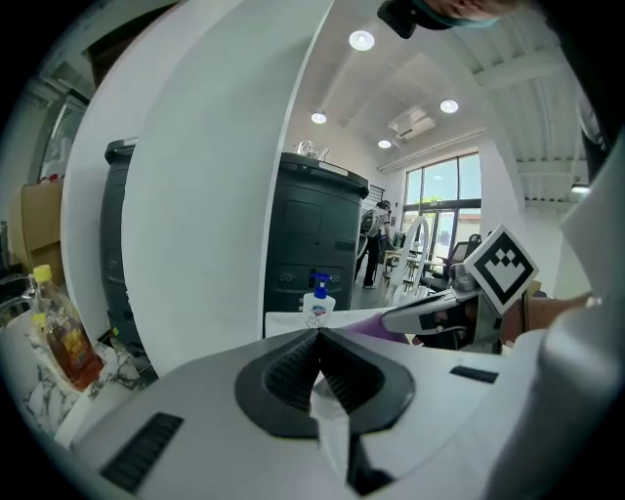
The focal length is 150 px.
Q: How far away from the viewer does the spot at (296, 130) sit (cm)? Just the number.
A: 451.0
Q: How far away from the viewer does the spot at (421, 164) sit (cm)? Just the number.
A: 440.5
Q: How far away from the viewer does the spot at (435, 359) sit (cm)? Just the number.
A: 5.1
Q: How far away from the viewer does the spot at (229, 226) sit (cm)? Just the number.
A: 15.3
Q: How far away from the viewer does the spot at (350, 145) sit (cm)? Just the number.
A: 512.1
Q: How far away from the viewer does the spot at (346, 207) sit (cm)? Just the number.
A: 64.1
